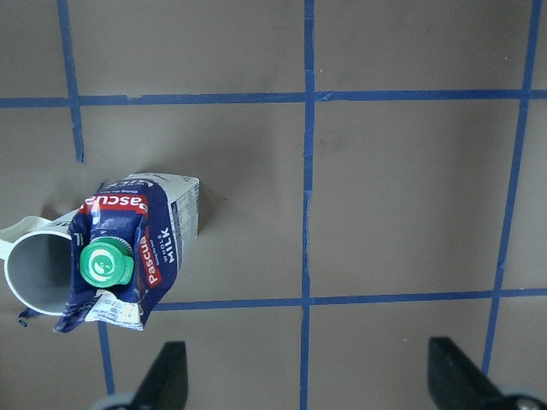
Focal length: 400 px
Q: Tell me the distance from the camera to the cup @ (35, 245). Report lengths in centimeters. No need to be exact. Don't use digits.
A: Thirty-eight centimetres.
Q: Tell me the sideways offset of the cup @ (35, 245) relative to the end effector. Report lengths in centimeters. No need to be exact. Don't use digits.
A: Left: twenty-four centimetres.
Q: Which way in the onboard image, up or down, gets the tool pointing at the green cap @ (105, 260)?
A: Up.
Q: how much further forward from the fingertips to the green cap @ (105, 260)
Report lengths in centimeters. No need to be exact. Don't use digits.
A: Ten centimetres.
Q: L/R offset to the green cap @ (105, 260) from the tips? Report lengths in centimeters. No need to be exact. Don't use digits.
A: Left: twelve centimetres.
